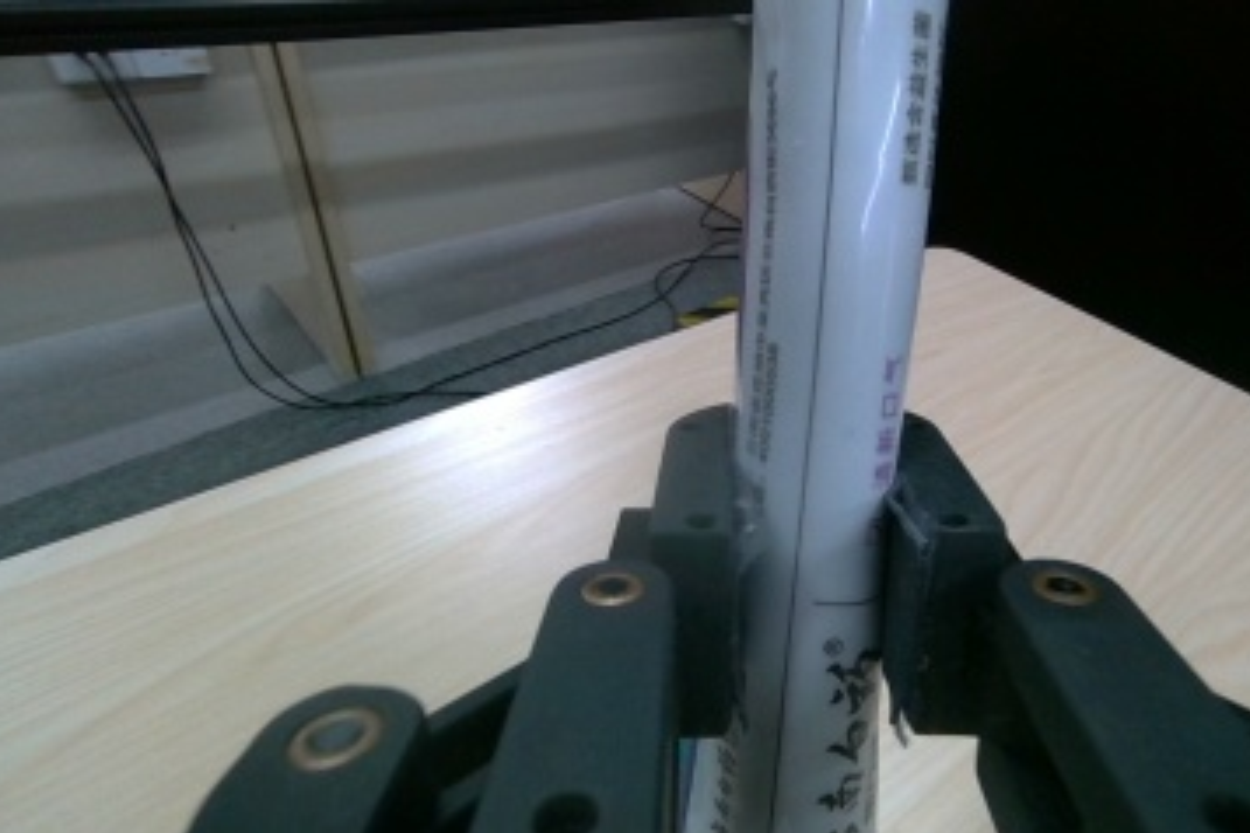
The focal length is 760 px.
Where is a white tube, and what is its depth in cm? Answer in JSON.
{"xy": [845, 75], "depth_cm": 7.2}
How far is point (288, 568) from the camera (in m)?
0.34
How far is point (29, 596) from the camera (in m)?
0.31
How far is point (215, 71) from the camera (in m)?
1.10
